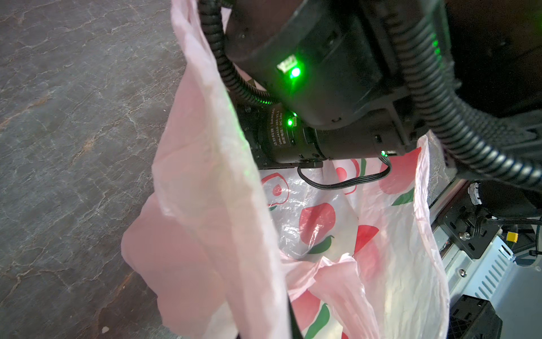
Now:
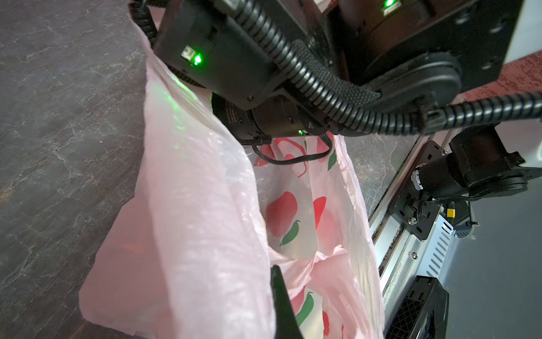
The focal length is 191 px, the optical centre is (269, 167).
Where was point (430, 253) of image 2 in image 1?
[482, 275]
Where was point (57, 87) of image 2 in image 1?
[133, 58]
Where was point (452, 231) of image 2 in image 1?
[511, 257]
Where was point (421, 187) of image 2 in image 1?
[479, 202]
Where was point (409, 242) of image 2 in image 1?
[457, 258]
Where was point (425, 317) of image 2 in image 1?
[471, 338]
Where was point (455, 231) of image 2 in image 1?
[515, 257]
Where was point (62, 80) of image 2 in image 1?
[137, 52]
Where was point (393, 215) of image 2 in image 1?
[442, 226]
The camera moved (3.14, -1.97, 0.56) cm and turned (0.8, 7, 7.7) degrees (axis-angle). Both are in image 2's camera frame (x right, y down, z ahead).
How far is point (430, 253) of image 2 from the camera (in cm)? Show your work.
Match in image 1: (482, 275)
Lens distortion: small, but non-square pixels can throw off triangulation
Depth by eye ≈ 30.7 cm
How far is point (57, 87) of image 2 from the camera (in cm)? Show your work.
Match in image 1: (133, 58)
Lens distortion: small, but non-square pixels can throw off triangulation
Depth by eye ≈ 28.6 cm
